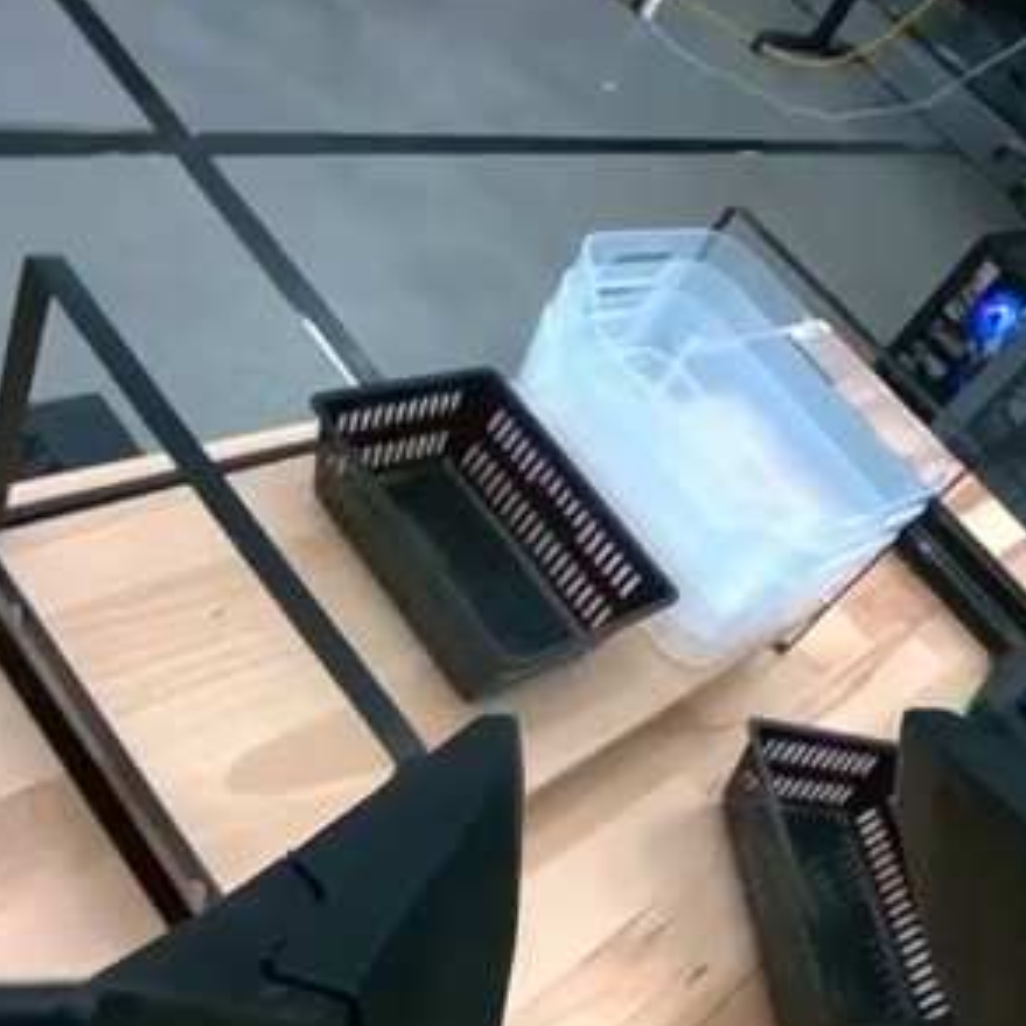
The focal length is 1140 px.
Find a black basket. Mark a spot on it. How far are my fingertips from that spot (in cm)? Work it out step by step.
Where the fingertips would meet: pixel (711, 765), depth ≈ 11.0 cm
Black basket: pixel (498, 551), depth ≈ 55.0 cm
Forward = object depth − fingertip depth = 55.0 − 11.0 = 44.0 cm
Right of the fingertips ≈ -6.2 cm
Down from the fingertips ≈ -2.7 cm
Total distance = √(forward² + right² + down²) = √(44.0² + (-6.2)² + (-2.7)²) = 44.5 cm
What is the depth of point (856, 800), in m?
0.633
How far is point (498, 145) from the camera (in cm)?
281.5
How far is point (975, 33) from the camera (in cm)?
468.1
